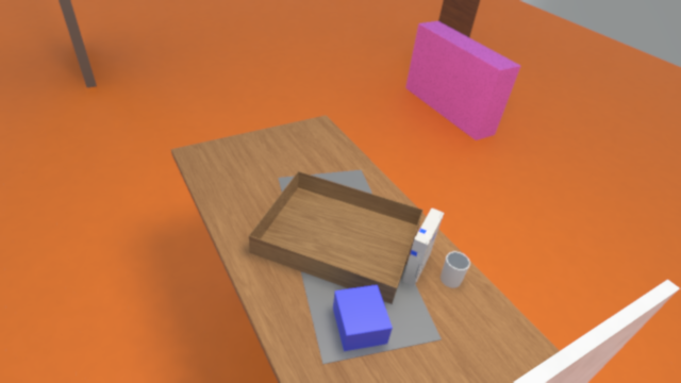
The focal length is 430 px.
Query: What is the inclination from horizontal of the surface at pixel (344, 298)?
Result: 1 deg.
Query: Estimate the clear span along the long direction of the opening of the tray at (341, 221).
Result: 38 centimetres.
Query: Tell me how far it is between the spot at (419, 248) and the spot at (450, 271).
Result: 12 centimetres.
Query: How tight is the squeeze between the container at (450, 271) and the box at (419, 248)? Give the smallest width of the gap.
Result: 4 centimetres.
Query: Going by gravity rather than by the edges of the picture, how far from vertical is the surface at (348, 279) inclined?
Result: 0 deg.
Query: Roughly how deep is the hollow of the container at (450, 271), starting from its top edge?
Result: 7 centimetres.
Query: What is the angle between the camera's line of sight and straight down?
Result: 50 deg.
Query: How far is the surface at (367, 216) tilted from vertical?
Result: 89 deg.
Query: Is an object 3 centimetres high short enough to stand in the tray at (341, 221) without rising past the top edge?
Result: Yes.
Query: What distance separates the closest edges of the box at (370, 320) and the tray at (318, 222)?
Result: 1 centimetre.
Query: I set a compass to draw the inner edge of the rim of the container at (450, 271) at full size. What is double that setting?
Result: 5 centimetres.
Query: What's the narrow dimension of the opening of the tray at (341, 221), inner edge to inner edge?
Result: 29 centimetres.
